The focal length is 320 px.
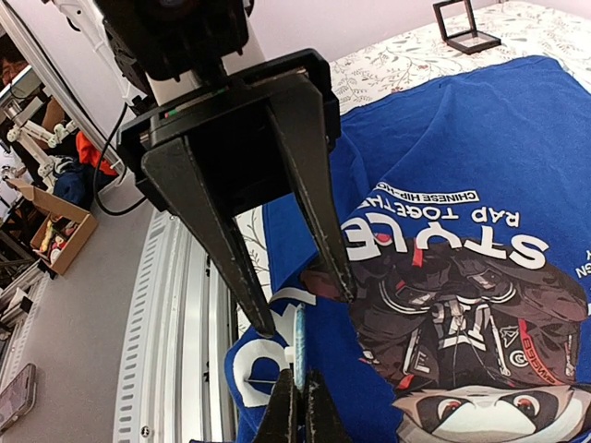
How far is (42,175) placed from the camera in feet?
3.104

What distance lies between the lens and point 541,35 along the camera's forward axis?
0.343 meters

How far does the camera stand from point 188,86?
14.2 cm

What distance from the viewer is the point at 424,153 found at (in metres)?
0.274

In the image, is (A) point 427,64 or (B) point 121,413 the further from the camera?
(A) point 427,64

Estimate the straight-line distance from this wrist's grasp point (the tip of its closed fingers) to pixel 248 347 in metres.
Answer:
0.023

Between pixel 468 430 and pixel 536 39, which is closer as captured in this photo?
pixel 468 430

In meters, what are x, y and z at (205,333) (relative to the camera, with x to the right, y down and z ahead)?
(-0.079, 0.098, 0.252)

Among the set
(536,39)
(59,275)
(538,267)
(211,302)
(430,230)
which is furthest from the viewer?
(59,275)

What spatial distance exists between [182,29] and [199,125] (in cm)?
4.2

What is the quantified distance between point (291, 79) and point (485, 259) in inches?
6.48

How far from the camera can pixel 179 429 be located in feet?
0.634

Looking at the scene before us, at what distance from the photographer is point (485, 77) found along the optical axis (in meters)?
0.320

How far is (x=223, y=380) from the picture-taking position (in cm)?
21.4

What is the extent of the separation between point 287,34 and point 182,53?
0.572m

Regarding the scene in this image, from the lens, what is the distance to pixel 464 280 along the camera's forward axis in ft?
0.584

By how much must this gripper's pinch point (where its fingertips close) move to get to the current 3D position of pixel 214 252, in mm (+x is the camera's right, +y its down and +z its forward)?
(-29, -41, 9)

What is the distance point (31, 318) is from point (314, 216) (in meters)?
0.644

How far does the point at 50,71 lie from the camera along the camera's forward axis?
1.590ft

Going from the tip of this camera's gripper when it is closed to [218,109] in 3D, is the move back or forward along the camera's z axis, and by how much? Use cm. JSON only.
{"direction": "forward", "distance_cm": 2.2}

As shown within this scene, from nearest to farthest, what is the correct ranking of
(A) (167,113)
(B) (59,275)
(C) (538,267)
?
(A) (167,113) → (C) (538,267) → (B) (59,275)

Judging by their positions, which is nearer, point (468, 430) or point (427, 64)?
point (468, 430)

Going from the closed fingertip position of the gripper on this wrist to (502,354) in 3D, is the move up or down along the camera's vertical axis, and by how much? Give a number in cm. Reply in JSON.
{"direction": "down", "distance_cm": 2.0}

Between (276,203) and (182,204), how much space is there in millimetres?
222

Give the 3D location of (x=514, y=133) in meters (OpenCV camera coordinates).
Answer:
(0.206, -0.082, 0.242)

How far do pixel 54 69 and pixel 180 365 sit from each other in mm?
676

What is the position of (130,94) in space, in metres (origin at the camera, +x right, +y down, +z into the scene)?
(-0.215, -0.161, 0.344)
